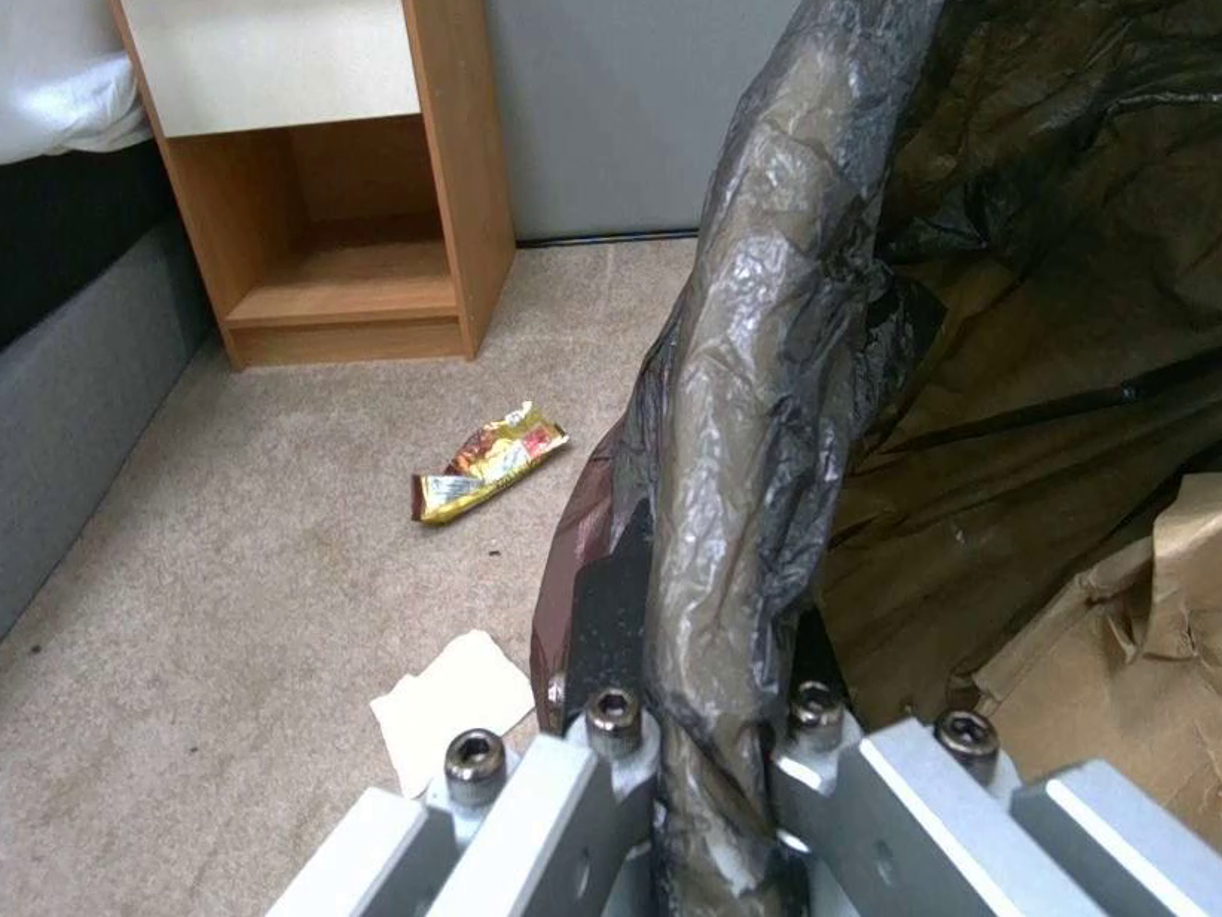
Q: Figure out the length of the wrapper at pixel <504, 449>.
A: Approximately 18.4 centimeters
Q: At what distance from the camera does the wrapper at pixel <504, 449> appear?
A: Approximately 85.6 centimeters
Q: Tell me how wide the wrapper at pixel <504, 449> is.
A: Approximately 7.3 centimeters
